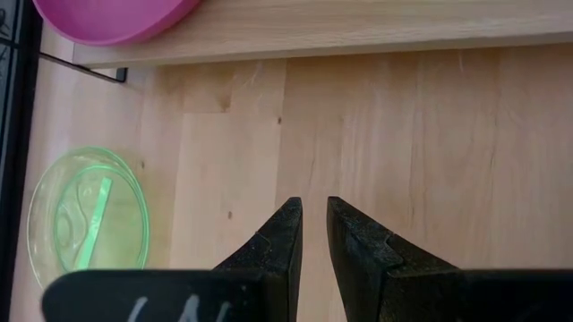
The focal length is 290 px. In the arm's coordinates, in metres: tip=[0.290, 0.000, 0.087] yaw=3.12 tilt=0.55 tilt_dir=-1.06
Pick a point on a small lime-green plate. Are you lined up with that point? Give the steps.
Small lime-green plate: at (88, 216)
Spot straight below the gripper: (345, 207)
Offset right in the image ~ -0.251 m
Offset up in the image ~ -0.010 m
Image right, in the arm's axes = (cos(yaw), sin(yaw)) = (cos(3.12), sin(3.12)) = (-1.000, 0.022)
Image up, in the arm's axes = (-sin(yaw), cos(yaw)) = (-0.022, -1.000)
Move = offset right * image right + offset up * image up = -0.251 * (-1.000, 0.022) + (-0.010) * (-0.022, -1.000) = (0.251, 0.004) m
Target = tip + move = (0.290, 0.000) + (0.251, 0.004) = (0.541, 0.004) m
Distance to move = sqrt(0.251**2 + 0.004**2) = 0.251 m
Lined up (within 0.02 m)? 0.251 >= 0.02, so no
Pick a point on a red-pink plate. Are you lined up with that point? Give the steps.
Red-pink plate: at (96, 22)
Spot straight below the gripper: (345, 207)
Offset right in the image ~ -0.172 m
Offset up in the image ~ 0.136 m
Image right, in the arm's axes = (cos(yaw), sin(yaw)) = (cos(3.12), sin(3.12)) = (-1.000, 0.022)
Image up, in the arm's axes = (-sin(yaw), cos(yaw)) = (-0.022, -1.000)
Move = offset right * image right + offset up * image up = -0.172 * (-1.000, 0.022) + 0.136 * (-0.022, -1.000) = (0.169, -0.140) m
Target = tip + move = (0.290, 0.000) + (0.169, -0.140) = (0.459, -0.140) m
Distance to move = sqrt(0.169**2 + (-0.140)**2) = 0.219 m
Lined up (within 0.02 m)? 0.219 >= 0.02, so no
